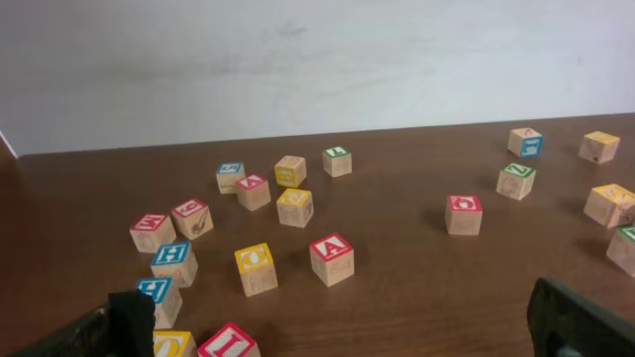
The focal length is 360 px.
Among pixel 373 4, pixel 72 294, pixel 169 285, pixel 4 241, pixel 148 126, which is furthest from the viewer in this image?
pixel 148 126

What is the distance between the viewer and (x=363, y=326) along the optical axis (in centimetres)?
28.6

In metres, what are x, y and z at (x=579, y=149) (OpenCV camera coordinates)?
(0.384, -0.042, 0.508)

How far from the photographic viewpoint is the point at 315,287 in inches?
12.94

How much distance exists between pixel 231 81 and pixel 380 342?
47.7cm

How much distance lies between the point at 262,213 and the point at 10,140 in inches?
21.98

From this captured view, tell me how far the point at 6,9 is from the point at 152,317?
0.699m

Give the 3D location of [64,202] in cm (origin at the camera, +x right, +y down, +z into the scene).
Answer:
(-35.5, 3.4, 51.4)

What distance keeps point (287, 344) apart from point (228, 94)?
17.69 inches

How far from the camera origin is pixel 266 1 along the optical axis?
540 millimetres

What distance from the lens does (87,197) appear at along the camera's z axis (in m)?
0.523

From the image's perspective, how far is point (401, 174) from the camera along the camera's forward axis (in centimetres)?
49.5

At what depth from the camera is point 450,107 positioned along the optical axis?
611 mm

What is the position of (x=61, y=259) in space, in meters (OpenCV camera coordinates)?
(-0.284, 0.090, 0.404)

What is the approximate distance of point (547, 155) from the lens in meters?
0.504

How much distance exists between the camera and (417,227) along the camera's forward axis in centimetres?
39.1

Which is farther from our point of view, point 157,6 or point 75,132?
point 75,132

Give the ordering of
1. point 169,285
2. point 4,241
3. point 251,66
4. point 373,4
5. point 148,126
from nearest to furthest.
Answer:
point 169,285
point 4,241
point 373,4
point 251,66
point 148,126

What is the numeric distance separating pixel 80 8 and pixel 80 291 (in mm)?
440

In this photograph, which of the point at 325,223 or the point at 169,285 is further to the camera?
the point at 325,223

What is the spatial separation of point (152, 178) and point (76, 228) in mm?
125

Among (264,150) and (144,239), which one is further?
(264,150)

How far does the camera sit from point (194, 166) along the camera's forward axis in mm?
576
